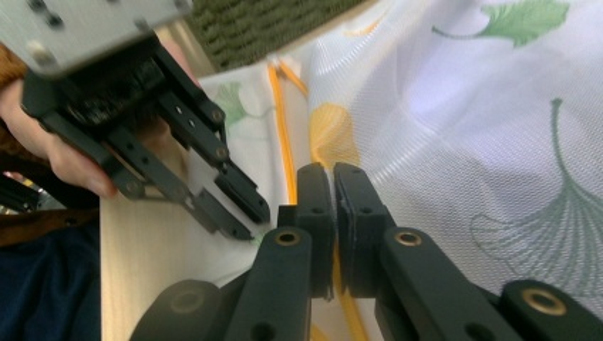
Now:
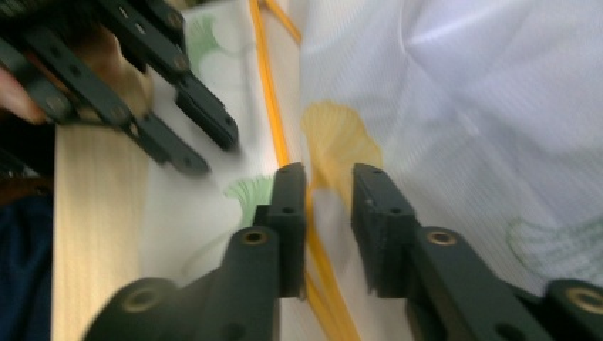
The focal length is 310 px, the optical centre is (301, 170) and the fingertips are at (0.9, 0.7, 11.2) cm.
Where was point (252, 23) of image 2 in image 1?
[271, 88]
